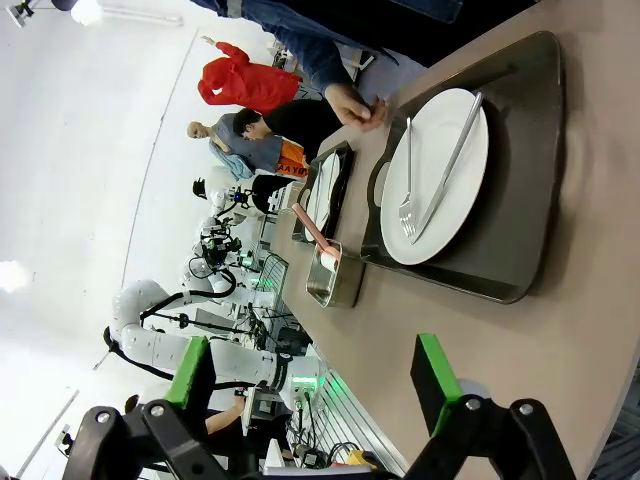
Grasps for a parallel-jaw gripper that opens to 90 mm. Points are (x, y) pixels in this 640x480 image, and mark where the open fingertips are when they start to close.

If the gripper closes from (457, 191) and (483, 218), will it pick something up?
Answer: Yes

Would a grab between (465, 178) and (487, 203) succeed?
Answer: Yes

